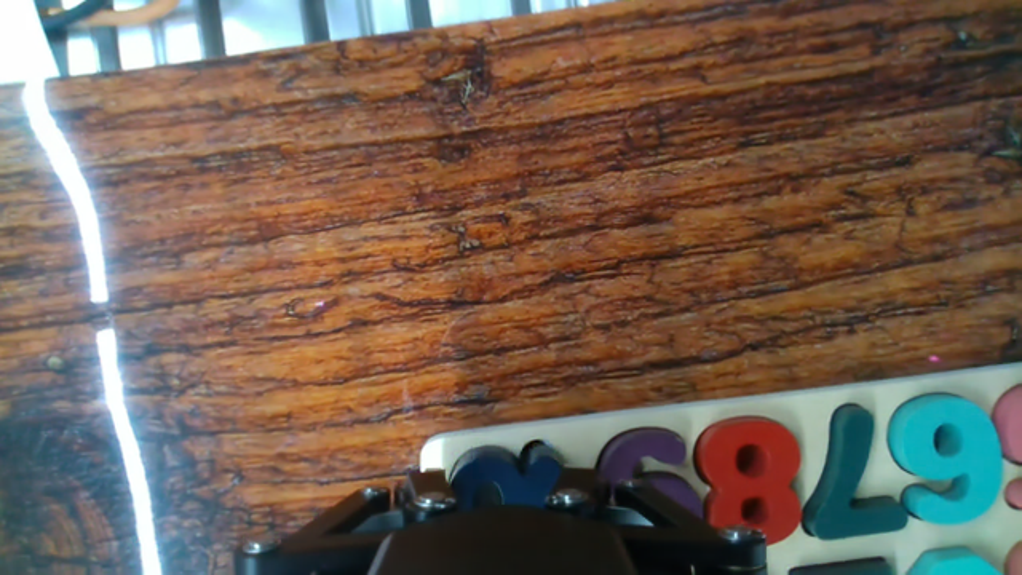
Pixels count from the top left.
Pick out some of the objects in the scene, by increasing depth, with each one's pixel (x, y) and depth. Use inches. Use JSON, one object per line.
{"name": "purple number piece", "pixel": [620, 459], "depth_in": 10.4}
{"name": "turquoise number piece", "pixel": [930, 436], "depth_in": 10.4}
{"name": "red number eight", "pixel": [749, 465], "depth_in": 10.6}
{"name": "white number puzzle board", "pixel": [580, 440], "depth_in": 10.7}

